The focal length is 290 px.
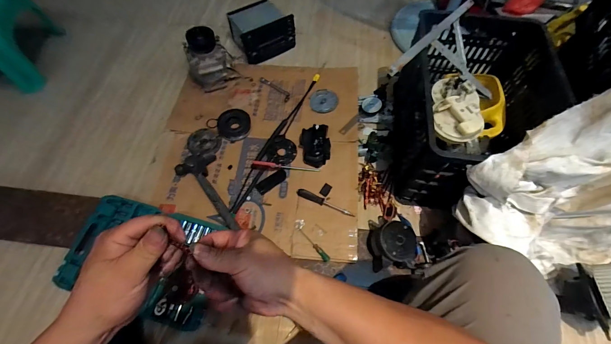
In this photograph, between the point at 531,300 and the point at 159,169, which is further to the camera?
the point at 159,169

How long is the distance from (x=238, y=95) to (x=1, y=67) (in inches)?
34.50

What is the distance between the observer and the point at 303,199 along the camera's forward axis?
0.839 meters

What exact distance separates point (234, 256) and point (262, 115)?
790mm

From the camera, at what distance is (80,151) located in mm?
943

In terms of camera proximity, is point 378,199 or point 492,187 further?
point 378,199

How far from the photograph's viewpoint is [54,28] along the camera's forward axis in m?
1.341

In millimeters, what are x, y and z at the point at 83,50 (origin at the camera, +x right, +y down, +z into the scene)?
(-919, -504, 1199)

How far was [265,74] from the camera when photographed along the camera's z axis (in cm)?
110.3

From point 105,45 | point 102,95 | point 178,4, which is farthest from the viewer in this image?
point 178,4

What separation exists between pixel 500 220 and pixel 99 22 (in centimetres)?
166.6

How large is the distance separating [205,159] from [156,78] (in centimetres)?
49.3

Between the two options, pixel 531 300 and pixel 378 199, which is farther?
pixel 378 199

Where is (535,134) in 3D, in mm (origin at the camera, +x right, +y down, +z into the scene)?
(525, -86, 659)

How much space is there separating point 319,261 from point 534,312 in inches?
20.12

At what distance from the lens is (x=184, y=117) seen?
1011 mm

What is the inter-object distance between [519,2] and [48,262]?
1.713 meters

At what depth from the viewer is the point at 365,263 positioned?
78.5cm

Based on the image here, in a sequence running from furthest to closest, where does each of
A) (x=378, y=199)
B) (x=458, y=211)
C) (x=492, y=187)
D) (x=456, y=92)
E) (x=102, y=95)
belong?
(x=102, y=95)
(x=378, y=199)
(x=456, y=92)
(x=458, y=211)
(x=492, y=187)

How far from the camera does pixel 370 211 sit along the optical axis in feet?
2.778

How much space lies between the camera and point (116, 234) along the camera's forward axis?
264 mm

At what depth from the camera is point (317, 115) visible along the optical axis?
1.003m

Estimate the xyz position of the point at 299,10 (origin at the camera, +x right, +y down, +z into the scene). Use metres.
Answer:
(-0.028, -0.739, 1.321)
